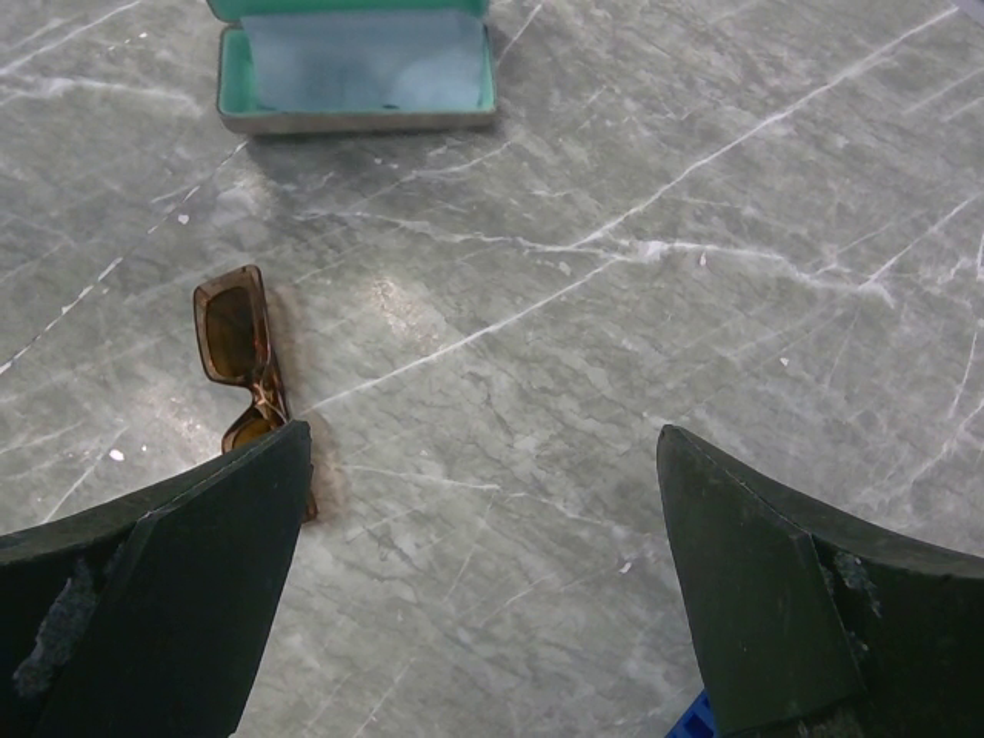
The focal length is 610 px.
Could you work out how far sideways the hand needs to shift to line up with the case @ x=237, y=103?
1) right 15.4 cm 2) left 15.4 cm
2
If the gripper moves 59 cm in the direction it points, is it still short of the case @ x=237, y=103, or not?
1) No 2) Yes
1
